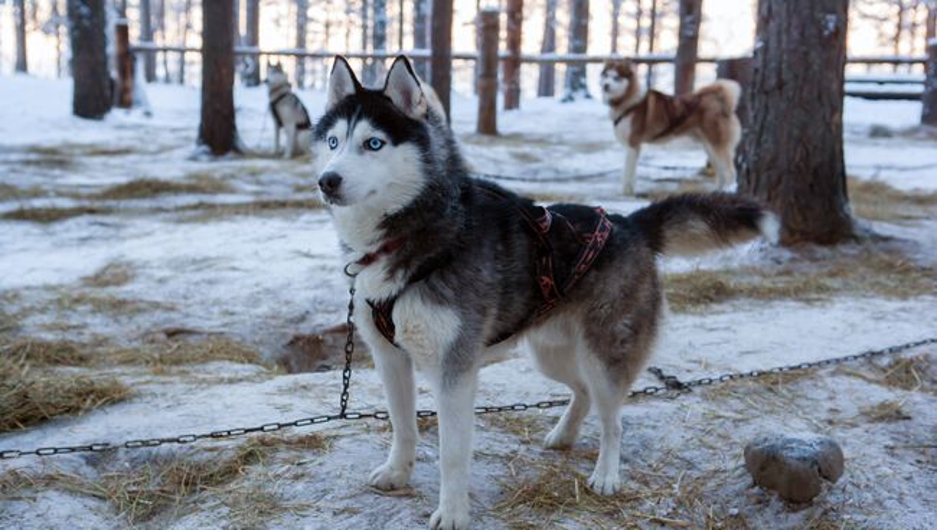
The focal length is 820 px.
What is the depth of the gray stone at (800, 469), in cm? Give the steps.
Edges: (745, 466), (845, 466)
Real size ≈ 36.6 cm
Size in pixels = 845 − 745 = 100 px
Distance = focal length × real size / size in pixels = 820 × 36.6 / 100 = 300.1 cm
